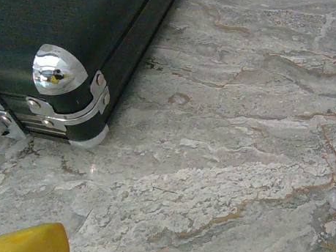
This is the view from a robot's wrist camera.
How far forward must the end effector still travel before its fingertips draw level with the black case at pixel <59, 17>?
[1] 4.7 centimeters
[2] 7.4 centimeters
2
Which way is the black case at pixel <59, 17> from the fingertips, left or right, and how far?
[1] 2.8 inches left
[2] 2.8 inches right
1
